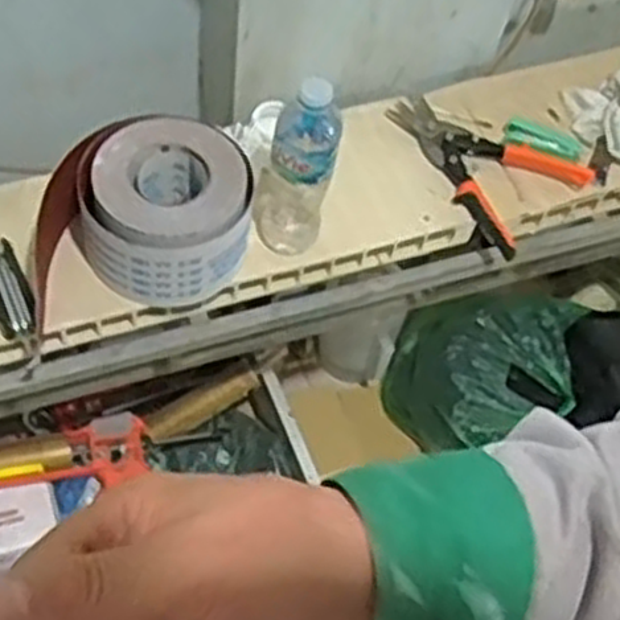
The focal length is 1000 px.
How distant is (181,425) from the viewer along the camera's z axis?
1359 mm

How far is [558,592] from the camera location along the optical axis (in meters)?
0.317

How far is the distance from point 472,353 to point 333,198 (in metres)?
0.417

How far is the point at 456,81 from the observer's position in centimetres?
127.4

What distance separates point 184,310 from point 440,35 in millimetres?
464

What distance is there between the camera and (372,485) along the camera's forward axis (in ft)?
1.024

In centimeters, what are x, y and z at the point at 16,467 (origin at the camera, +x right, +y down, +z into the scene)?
(-37.7, 20.2, 126.3)

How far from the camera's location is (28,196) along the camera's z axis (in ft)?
3.516

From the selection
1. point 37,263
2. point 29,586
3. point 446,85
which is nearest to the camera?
point 29,586

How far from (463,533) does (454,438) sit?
3.643 feet

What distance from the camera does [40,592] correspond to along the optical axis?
0.851ft

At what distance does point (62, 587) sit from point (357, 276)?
904 millimetres

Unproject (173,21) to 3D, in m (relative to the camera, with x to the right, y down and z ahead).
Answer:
(-0.155, -0.326, 1.152)

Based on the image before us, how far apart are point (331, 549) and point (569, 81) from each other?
1.062 metres

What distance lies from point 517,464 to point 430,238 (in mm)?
815

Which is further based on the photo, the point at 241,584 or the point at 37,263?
the point at 37,263

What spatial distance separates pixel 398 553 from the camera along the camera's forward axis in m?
0.297

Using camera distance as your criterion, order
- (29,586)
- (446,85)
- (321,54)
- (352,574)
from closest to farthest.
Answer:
(29,586) → (352,574) → (321,54) → (446,85)

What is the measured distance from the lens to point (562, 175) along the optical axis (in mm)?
1162

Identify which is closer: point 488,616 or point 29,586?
point 29,586

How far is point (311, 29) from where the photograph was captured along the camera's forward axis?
110.8cm

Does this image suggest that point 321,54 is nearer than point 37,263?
No

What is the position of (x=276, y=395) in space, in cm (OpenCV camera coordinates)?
(-4.6, 11.9, 137.2)
